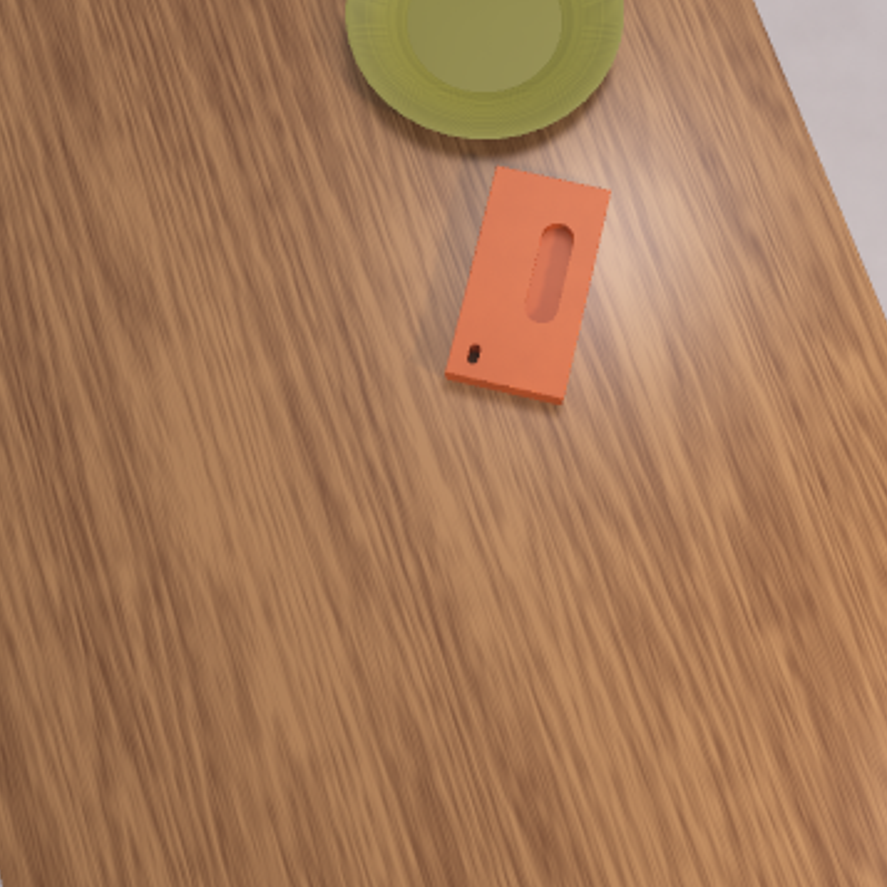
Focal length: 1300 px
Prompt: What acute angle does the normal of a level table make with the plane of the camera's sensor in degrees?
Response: ~77 degrees

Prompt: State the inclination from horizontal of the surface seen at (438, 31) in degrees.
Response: ~0 degrees

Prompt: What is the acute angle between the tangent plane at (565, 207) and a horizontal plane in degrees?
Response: ~0 degrees

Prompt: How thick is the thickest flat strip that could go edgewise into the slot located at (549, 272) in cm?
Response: ~1.9 cm

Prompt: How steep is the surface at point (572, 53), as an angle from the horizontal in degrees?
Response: ~22 degrees

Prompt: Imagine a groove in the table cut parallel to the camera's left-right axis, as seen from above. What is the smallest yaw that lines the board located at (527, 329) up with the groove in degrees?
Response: ~76 degrees

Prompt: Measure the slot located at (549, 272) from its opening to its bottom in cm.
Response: ~0.9 cm

